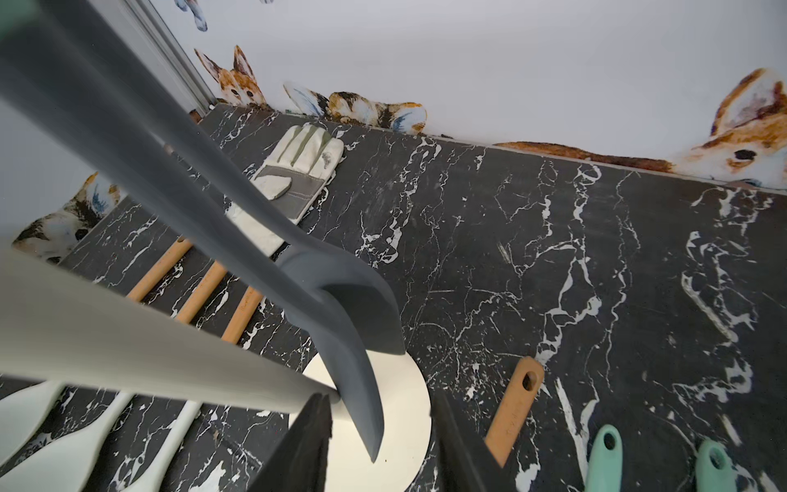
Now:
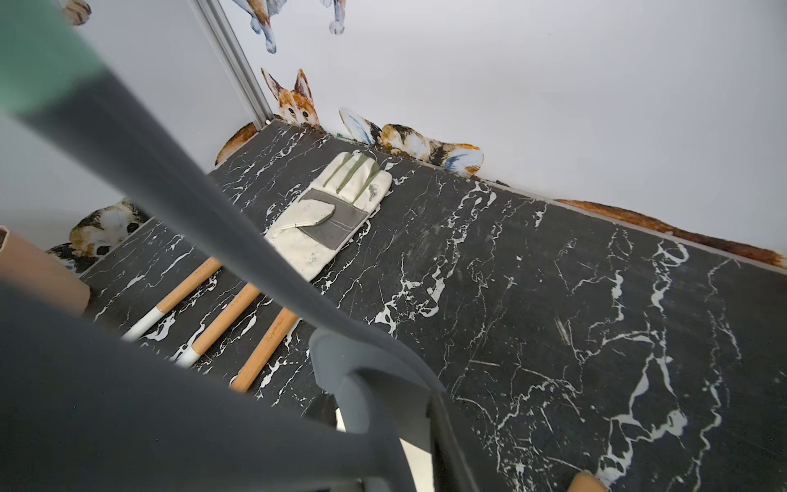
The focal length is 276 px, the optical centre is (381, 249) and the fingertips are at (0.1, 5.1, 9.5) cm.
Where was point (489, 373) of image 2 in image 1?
[445, 299]
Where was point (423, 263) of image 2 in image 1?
[381, 217]
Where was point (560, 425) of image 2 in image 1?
[506, 327]
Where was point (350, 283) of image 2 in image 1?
[315, 246]
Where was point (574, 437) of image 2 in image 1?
[517, 334]
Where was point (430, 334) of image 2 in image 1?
[392, 277]
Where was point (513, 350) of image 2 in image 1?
[464, 276]
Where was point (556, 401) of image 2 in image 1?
[501, 309]
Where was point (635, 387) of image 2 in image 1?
[562, 286]
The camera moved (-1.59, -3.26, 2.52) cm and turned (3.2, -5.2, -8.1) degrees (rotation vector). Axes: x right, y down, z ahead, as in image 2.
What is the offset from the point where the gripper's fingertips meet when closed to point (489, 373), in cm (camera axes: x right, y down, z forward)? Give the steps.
In image 1: (445, 299)
Lens distortion: small, but non-square pixels can throw off triangulation
Depth by eye ~ 26.3 cm
Right of the camera ~ 10.3 cm
Down from the camera ~ 11.1 cm
Offset = (right, down, depth) - fingertips = (10.3, 11.1, 26.3) - (0.1, 5.1, 9.5) = (10.2, 6.0, 16.8) cm
Is that point where the fingertips would close? no
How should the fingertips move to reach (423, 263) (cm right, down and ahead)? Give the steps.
In image 1: (381, 217)
Lens distortion: small, but non-square pixels can throw off triangulation
Depth by eye ~ 34.3 cm
Right of the camera = (x - centre x) * depth / focal length = (423 - 381) * 34.3 / 276 = 5.2 cm
Down from the camera = (y - centre y) * depth / focal length = (263 - 249) * 34.3 / 276 = 1.7 cm
Offset = (right, down, depth) - fingertips = (5.2, 1.7, 34.3) - (0.1, 5.1, 9.5) = (5.1, -3.4, 24.8) cm
Is that point where the fingertips would close? no
